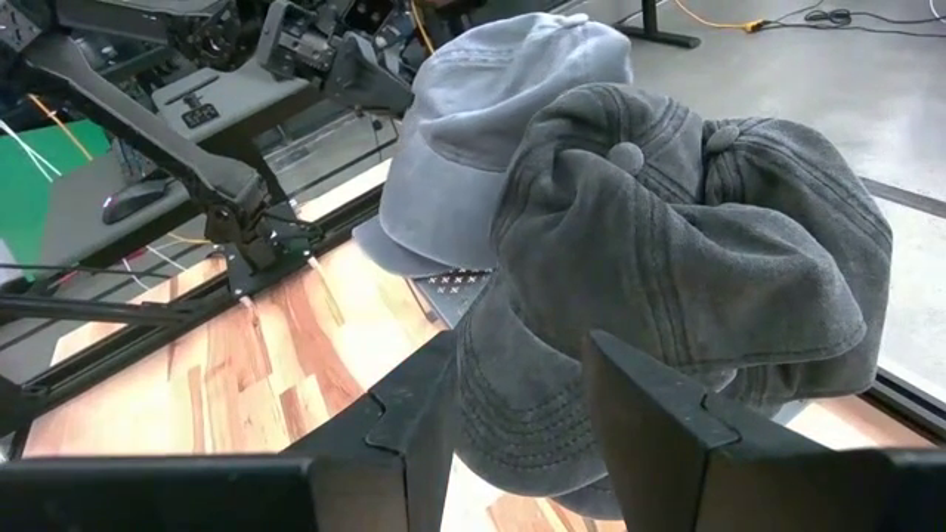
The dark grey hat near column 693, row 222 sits 10.6 centimetres from the gripper's fingertips.
